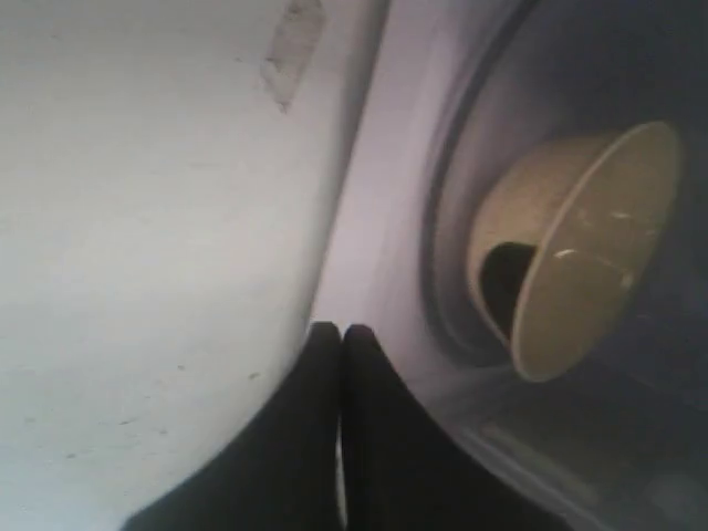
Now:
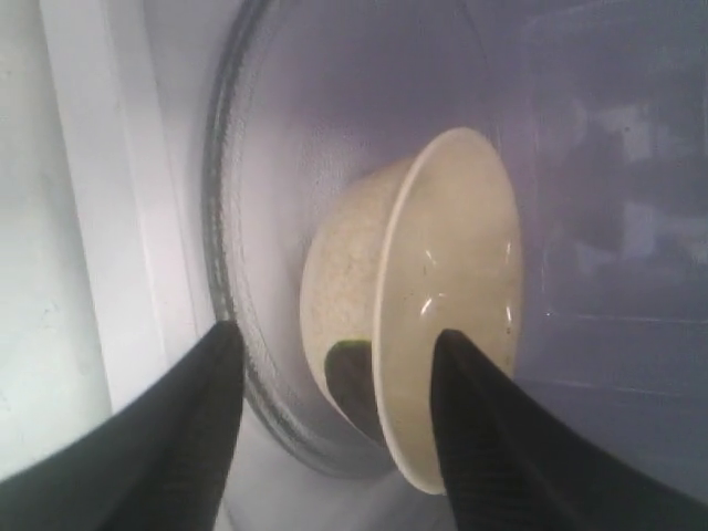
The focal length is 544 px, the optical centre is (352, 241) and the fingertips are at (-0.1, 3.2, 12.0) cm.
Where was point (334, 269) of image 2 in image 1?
[524, 192]
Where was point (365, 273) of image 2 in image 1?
[552, 200]
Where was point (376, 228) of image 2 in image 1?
[573, 172]
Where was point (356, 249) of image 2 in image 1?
[549, 182]
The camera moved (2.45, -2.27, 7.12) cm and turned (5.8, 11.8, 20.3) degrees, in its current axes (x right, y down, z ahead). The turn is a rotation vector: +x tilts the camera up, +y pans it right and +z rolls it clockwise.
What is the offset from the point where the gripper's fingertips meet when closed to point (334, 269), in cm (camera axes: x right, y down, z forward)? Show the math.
In image 1: (524, 192)
Lens distortion: small
Corrected for the turn = (524, 192) rotated by (-5.8, -11.8, -20.3) degrees = (391, 212)
Shift in x = 391 - 334 = 57 px
Pixels from centre = 391 - 352 = 39 px
Depth = (focal length × move right - pixels from centre × move ahead) / shift = (544 × 2.45 - 39 × 7.12) / 57 = (1332.8 - 277.68) / 57 = 1055.12 / 57 = 18.5 cm
Right of the camera = (x - centre x) × depth / focal length = (334 - 352) × 18.5 / 544 = -0.6 cm
Down from the camera = (y - centre y) × depth / focal length = (269 - 241) × 18.5 / 544 = 1.0 cm
Offset = (right, down, depth) - fingertips = (-0.6, 1.0, 18.5) - (-0.1, 3.2, 12.0) = (-0.5, -2.2, 6.5) cm
Would closing now pinch that exact spot? no
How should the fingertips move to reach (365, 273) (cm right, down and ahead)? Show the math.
In image 1: (552, 200)
Lens distortion: small
Corrected for the turn = (552, 200) rotated by (-5.8, -11.8, -20.3) degrees = (418, 211)
Shift in y = 211 - 273 = -62 px
Pixels from centre = 211 - 241 = -30 px
Depth = (focal length × move down - pixels from centre × move ahead) / shift = (544 × (-2.27) - (-30) × 7.12) / (-62) = (-1234.88 - (-213.6)) / (-62) = -1021.28 / (-62) = 16.5 cm
Right of the camera = (x - centre x) × depth / focal length = (365 - 352) × 16.5 / 544 = 0.4 cm
Down from the camera = (y - centre y) × depth / focal length = (273 - 241) × 16.5 / 544 = 1.0 cm
Offset = (right, down, depth) - fingertips = (0.4, 1.0, 16.5) - (-0.1, 3.2, 12.0) = (0.5, -2.2, 4.5) cm
Would closing now pinch that exact spot? no
